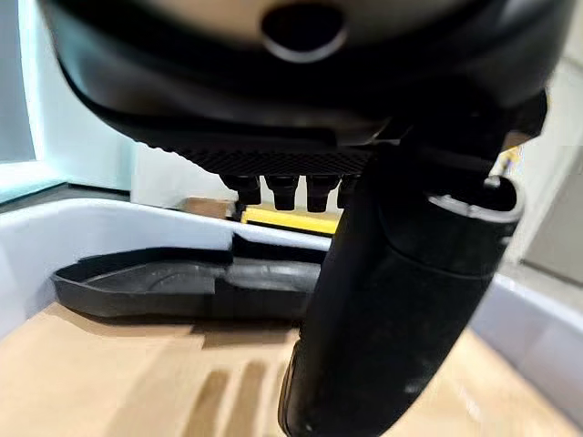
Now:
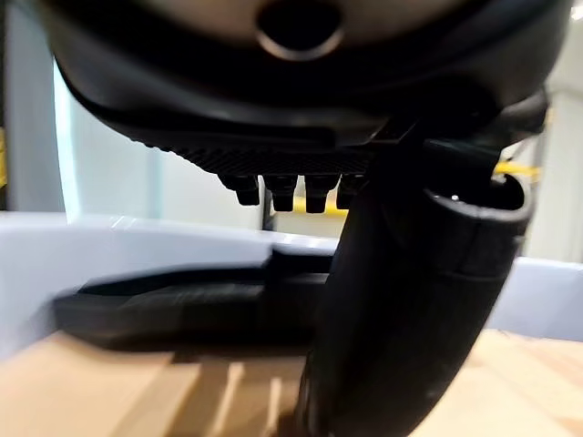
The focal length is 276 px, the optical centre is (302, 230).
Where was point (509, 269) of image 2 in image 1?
on the gripper
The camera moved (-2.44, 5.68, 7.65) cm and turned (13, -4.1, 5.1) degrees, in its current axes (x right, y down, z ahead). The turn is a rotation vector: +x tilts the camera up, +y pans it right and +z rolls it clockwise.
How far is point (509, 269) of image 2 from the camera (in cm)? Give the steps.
Same point in image 1: it moves with the camera, so can't triangulate
Depth ≈ 6.1 cm
